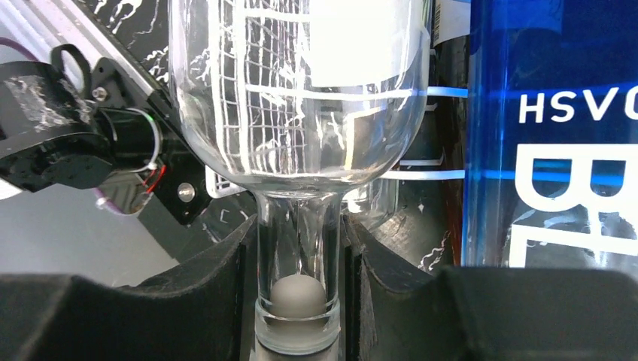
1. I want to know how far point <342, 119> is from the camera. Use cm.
Around 9.8 cm.
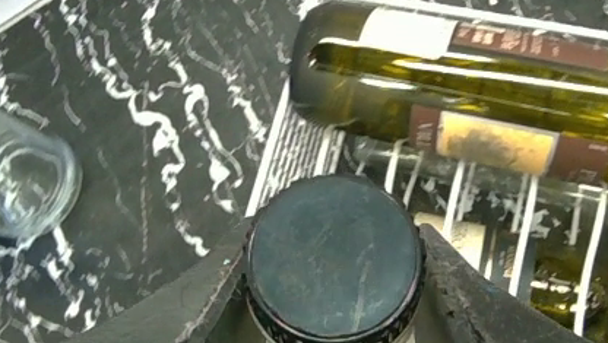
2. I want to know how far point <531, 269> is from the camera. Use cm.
Around 37.2 cm.
